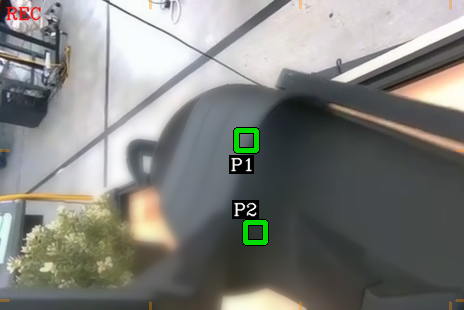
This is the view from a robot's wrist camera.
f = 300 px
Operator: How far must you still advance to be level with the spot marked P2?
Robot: 2.8 centimeters.
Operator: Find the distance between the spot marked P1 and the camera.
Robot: 13.7 centimeters.
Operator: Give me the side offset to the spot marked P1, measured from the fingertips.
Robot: Left 0.5 centimeters.
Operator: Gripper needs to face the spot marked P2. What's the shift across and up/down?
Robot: Left 0.0 centimeters / down 2.2 centimeters.
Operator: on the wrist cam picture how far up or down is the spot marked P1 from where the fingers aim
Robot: Up 2.0 centimeters.
